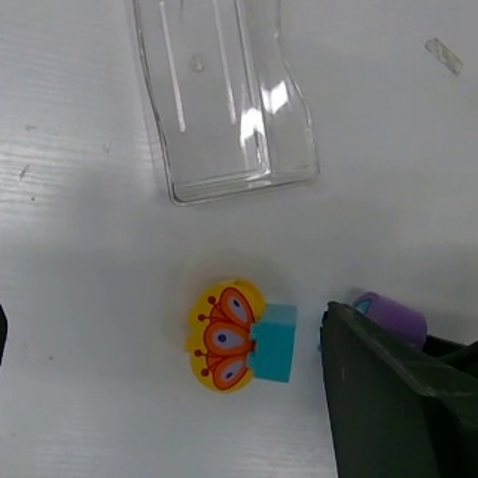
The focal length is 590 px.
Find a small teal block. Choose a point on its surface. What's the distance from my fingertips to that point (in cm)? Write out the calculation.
Where the fingertips would meet: at (150, 316), depth ~ 14.9 cm
Small teal block: at (274, 334), depth ~ 31.1 cm
Ahead = object depth - fingertip depth = 31.1 - 14.9 = 16.2 cm
Right of the fingertips ~ 5.9 cm
Down from the fingertips ~ 2.8 cm
Total distance = sqrt(ahead**2 + right**2 + down**2) = sqrt(16.2**2 + 5.9**2 + 2.8**2) = 17.5 cm
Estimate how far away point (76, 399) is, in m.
0.358
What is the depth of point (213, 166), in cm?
35.9
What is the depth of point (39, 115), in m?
0.339
